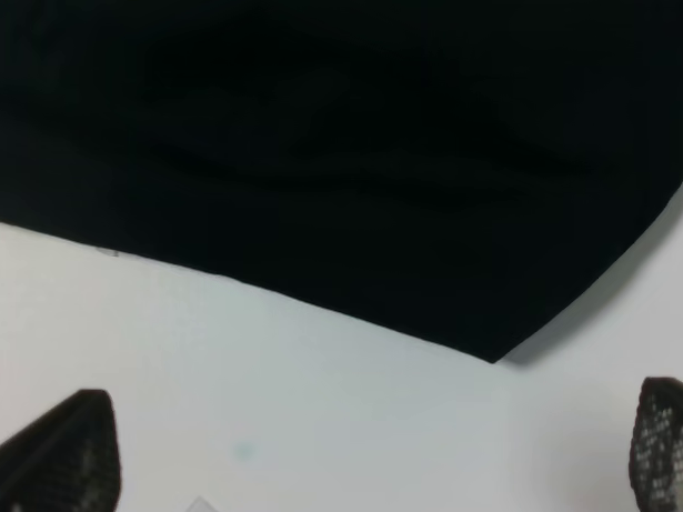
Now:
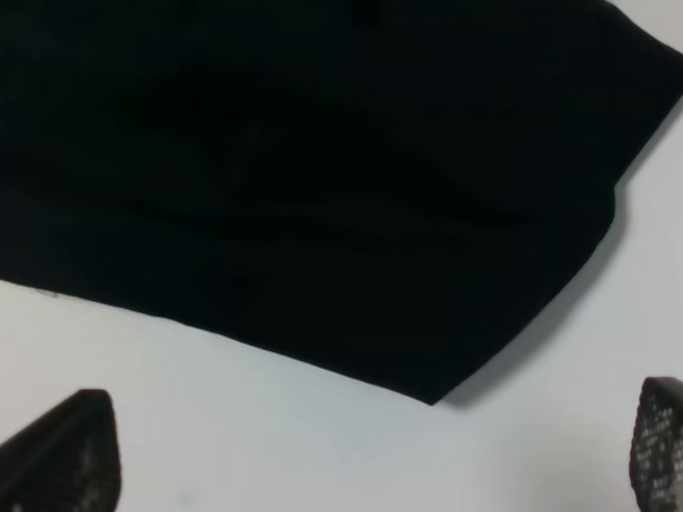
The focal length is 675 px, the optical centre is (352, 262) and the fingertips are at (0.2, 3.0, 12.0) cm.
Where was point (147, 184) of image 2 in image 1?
[200, 141]
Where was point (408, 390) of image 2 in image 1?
[466, 348]
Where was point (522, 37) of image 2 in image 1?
out of view
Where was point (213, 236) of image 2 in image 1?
[269, 192]
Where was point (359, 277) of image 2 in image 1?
[416, 233]
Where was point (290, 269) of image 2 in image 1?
[347, 225]
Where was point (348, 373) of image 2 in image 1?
[406, 331]
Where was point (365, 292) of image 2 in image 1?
[423, 249]
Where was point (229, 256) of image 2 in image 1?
[285, 212]
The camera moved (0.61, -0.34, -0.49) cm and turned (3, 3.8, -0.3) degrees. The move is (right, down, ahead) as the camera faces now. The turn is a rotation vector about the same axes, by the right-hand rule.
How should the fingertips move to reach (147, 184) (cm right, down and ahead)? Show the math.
Same point in image 1: (200, 141)
Lens distortion: small
Corrected for the turn = (200, 141) rotated by (-3, -3.8, 0.3) degrees = (154, 175)
Shift in y = 175 - 184 = -9 px, too small to triangulate
Depth: about 31.2 cm
Right of the camera = (x - centre x) * depth / focal length = (147 - 352) * 31.2 / 675 = -9.5 cm
Down from the camera = (y - centre y) * depth / focal length = (184 - 262) * 31.2 / 675 = -3.6 cm
Offset = (right, down, depth) - fingertips = (-9.5, -3.6, 31.2) - (0.2, 3.0, 12.0) = (-9.7, -6.6, 19.2) cm
Between the fingers? no
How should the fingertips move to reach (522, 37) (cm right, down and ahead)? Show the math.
Same point in image 1: out of view, so can't triangulate
Depth: about 30.5 cm
Right of the camera = (x - centre x) * depth / focal length = (522 - 352) * 30.5 / 675 = 7.7 cm
Down from the camera = (y - centre y) * depth / focal length = (37 - 262) * 30.5 / 675 = -10.2 cm
Offset = (right, down, depth) - fingertips = (7.7, -10.2, 30.5) - (0.2, 3.0, 12.0) = (7.5, -13.2, 18.5) cm
Between the fingers? no
